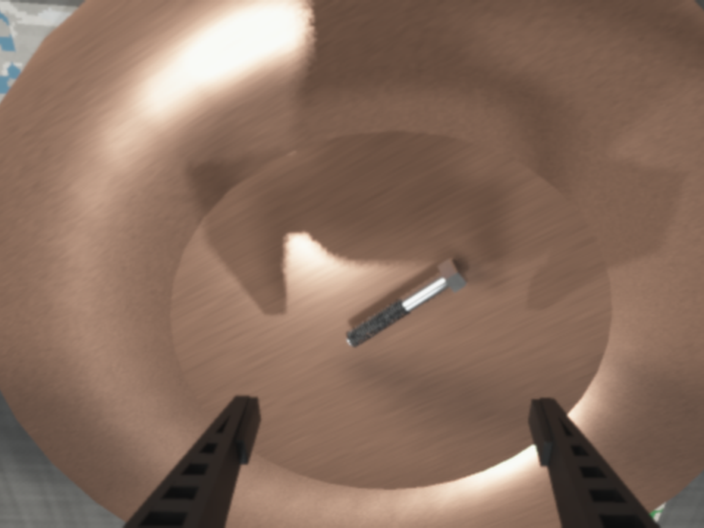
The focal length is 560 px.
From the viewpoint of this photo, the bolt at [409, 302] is 0.169m away.
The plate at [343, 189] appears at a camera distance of 0.160m.
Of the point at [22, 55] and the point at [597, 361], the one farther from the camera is the point at [597, 361].
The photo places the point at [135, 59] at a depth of 0.136m.
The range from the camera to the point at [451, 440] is 0.207m.
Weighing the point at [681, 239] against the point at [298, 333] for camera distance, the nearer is the point at [681, 239].
